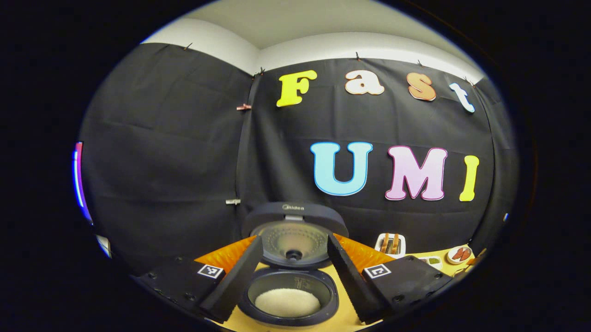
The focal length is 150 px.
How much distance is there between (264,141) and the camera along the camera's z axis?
93.6cm

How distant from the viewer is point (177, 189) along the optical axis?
0.585 m

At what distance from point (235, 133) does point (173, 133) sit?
17.81 inches

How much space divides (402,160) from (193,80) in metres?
1.327

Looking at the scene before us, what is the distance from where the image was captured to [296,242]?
0.288m

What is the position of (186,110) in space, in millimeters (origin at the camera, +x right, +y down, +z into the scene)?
(-635, -380, 614)

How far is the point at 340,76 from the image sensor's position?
0.766 metres

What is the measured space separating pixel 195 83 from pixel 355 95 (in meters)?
1.009

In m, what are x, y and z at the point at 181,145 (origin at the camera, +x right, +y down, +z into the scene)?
(-0.625, -0.138, 0.615)

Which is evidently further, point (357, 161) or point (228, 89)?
point (228, 89)

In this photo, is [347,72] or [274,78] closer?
[347,72]

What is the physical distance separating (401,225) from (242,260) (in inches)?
30.98

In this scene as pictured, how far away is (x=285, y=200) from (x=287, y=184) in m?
0.113

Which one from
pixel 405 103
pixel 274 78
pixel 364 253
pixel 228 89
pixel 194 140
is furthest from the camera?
pixel 274 78

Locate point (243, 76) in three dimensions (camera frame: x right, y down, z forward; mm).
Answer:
(-453, -883, 958)

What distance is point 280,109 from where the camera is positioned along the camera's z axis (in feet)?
3.129

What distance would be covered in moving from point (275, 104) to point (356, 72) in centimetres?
62.5

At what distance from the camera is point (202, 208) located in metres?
0.712

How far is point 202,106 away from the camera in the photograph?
70.7 centimetres

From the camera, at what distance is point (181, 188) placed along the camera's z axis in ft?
2.005

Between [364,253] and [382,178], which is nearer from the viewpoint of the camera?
[364,253]

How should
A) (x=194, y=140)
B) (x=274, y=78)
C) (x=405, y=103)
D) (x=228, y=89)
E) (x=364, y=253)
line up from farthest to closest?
(x=274, y=78) → (x=228, y=89) → (x=194, y=140) → (x=405, y=103) → (x=364, y=253)

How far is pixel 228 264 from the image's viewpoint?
0.262 ft
